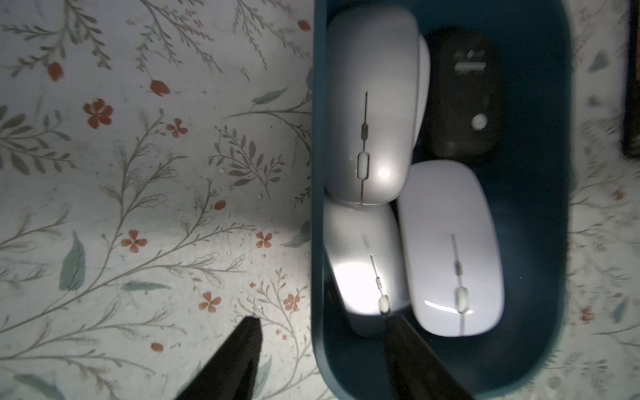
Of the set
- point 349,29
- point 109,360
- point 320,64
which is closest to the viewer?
point 320,64

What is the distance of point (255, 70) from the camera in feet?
0.527

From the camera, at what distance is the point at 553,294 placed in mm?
153

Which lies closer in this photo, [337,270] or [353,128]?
[353,128]

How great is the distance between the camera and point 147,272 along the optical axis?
0.490 feet

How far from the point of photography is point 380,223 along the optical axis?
0.157 metres

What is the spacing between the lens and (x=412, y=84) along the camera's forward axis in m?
0.122

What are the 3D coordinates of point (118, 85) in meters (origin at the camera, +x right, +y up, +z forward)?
(-0.128, 0.068, 0.143)

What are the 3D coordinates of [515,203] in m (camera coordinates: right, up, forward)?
(0.150, -0.003, 0.172)

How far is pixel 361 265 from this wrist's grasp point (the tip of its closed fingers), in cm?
6.5

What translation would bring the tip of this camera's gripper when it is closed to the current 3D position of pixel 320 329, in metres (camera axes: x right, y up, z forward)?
(0.000, -0.008, 0.012)

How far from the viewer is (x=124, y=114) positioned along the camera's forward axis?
5.68 inches

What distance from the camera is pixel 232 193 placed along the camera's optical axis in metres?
0.159

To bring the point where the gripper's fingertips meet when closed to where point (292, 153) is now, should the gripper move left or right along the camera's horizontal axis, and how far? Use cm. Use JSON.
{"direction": "left", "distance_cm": 2.0}

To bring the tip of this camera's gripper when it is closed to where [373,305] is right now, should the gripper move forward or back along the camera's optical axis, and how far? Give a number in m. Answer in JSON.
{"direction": "forward", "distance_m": 0.063}

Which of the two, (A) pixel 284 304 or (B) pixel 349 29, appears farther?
(A) pixel 284 304

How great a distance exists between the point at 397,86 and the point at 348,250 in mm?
97

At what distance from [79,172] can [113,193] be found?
2.2 cm

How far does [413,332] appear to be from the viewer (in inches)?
3.20

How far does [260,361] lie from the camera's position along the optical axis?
16.6 cm

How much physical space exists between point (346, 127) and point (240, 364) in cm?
11.1

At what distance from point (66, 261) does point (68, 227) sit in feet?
0.067

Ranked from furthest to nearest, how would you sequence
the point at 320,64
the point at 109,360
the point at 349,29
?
the point at 109,360
the point at 349,29
the point at 320,64

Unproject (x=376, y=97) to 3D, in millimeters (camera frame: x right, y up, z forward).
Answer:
(31, 52, 123)

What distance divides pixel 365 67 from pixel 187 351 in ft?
0.674

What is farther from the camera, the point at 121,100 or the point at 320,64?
the point at 121,100

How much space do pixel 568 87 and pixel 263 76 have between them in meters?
0.197
